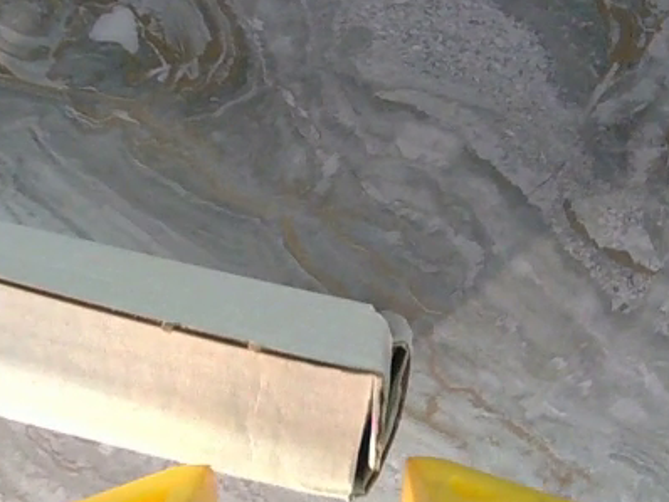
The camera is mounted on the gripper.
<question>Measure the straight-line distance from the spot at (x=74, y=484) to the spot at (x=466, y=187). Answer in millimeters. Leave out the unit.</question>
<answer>183</answer>
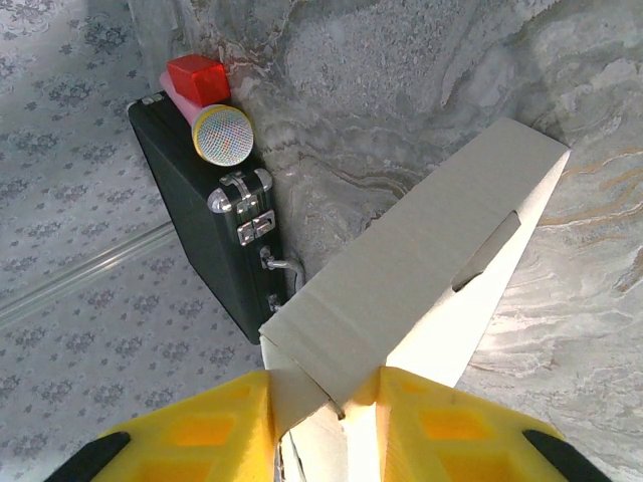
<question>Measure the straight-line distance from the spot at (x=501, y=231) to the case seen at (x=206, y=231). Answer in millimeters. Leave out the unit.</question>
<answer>337</answer>
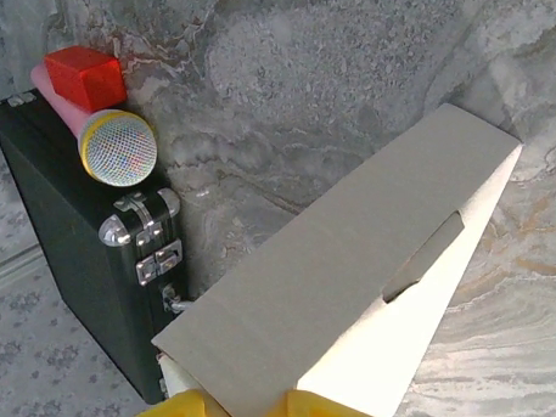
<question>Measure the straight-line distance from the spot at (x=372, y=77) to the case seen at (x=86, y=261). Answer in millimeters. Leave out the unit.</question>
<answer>294</answer>
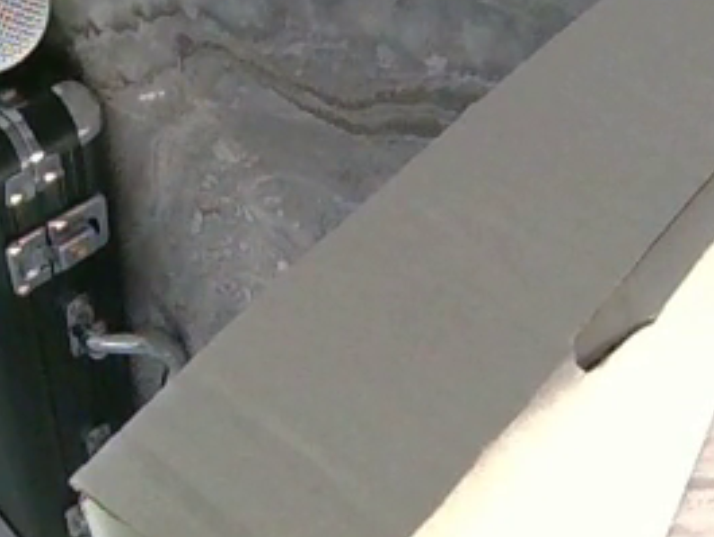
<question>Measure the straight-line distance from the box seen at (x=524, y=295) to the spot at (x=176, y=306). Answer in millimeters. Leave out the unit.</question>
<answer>298</answer>
